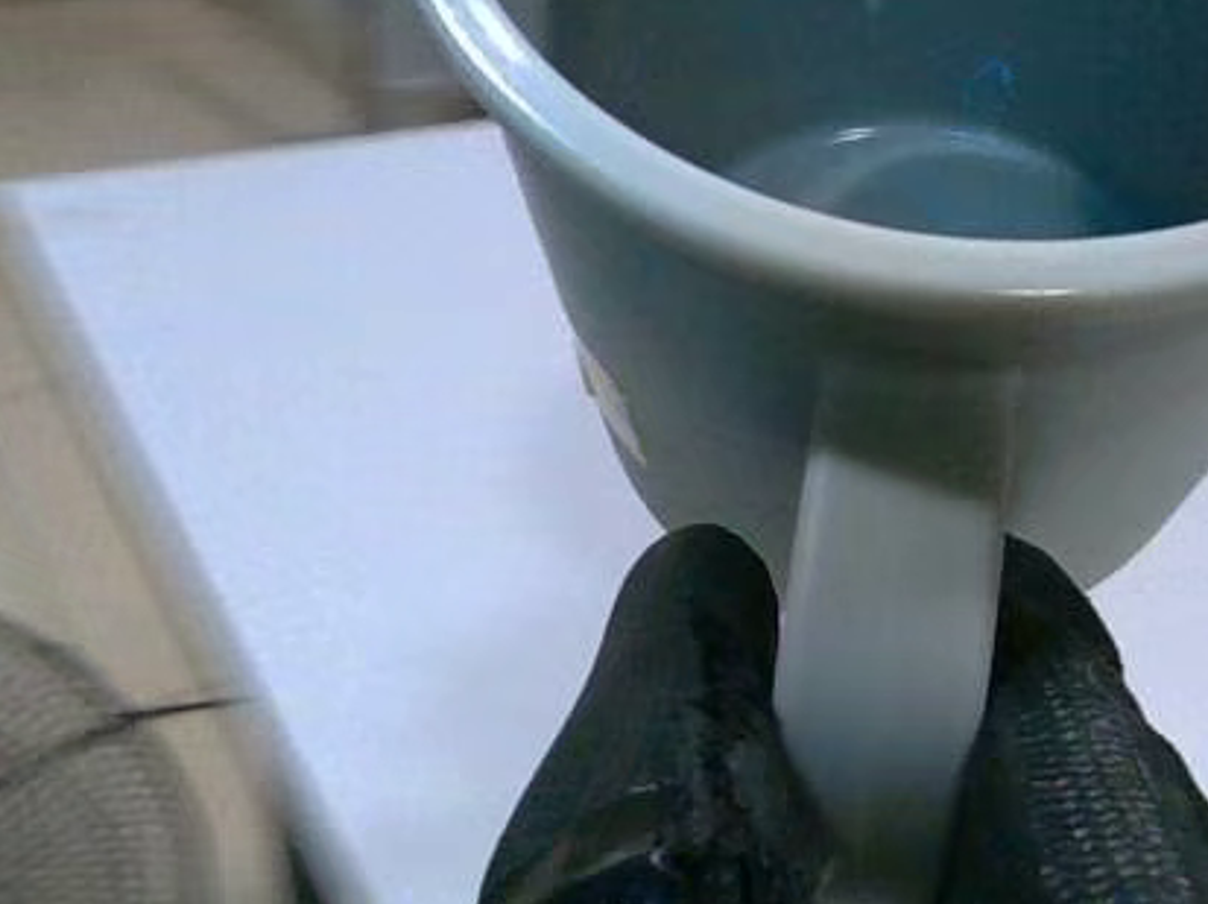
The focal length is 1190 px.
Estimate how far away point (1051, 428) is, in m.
0.075
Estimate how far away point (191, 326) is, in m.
0.385
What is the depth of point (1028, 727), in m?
0.067
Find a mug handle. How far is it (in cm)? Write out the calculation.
Position in the image: (893, 580)
Edge pixels: (784, 631), (990, 656)
Size in pixels = √((990 − 784)² + (656 − 631)²) = 208 px
Physical size ≈ 1.2 cm
Depth = focal length × physical size ÷ size in pixels = 1190 × 1.2 ÷ 208 = 6.9 cm
